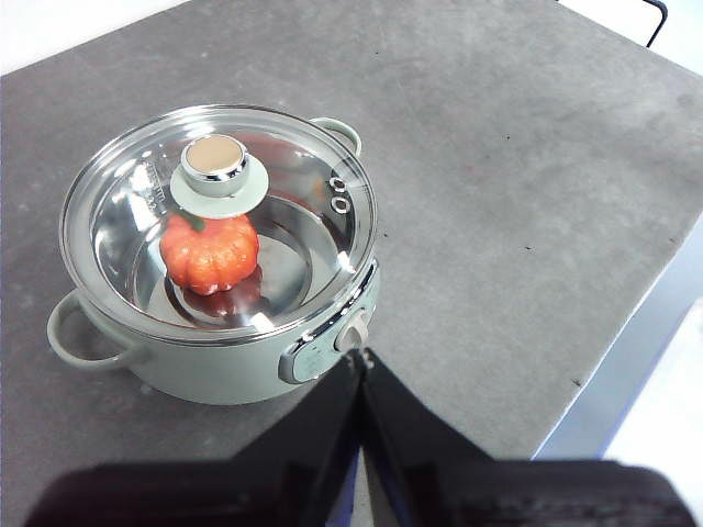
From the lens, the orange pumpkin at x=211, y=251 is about 39.1 cm away.
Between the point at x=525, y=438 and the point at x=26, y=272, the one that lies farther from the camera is the point at x=26, y=272.
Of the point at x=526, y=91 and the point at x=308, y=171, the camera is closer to the point at x=308, y=171.
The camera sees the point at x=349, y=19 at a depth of 80.3 cm.
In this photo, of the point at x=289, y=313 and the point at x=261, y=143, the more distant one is the point at x=261, y=143.
